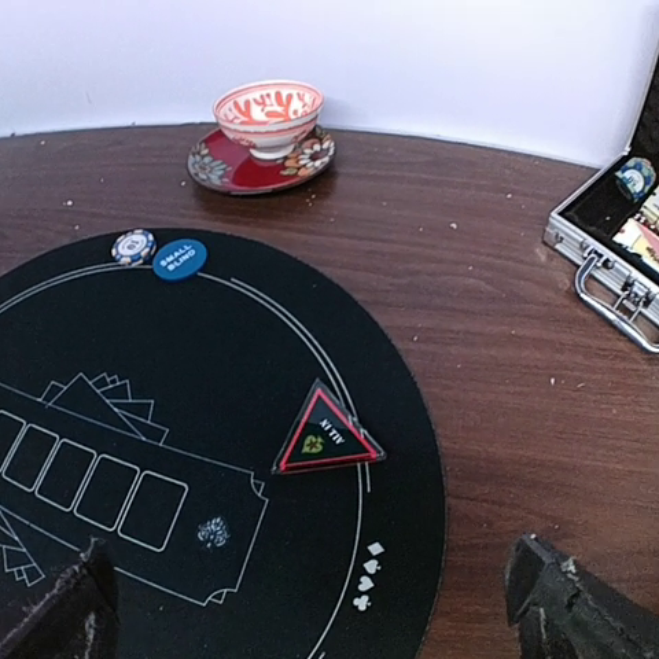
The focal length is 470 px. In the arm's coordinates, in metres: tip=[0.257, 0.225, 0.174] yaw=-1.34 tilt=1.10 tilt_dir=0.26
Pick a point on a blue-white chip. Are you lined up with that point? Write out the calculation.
Blue-white chip: pixel (179, 260)
Where the gripper would land, going straight down: (335, 616)
Offset right in the picture ≈ -0.122 m
Offset up in the picture ≈ 0.274 m
Picture right, in the arm's axes = (cos(yaw), sin(yaw)) = (cos(-1.34), sin(-1.34)) = (0.229, -0.973)
Picture up, in the arm's axes = (-sin(yaw), cos(yaw)) = (0.973, 0.229)
Move = offset right · picture right + offset up · picture up = -0.122 · (0.229, -0.973) + 0.274 · (0.973, 0.229) = (0.239, 0.181) m
Target = tip + move = (0.257, 0.225) + (0.239, 0.181) = (0.496, 0.406) m
Length of the move = √(0.239² + 0.181²) = 0.300 m
Lined up (within 0.02 m)? 0.300 ≥ 0.02, so no
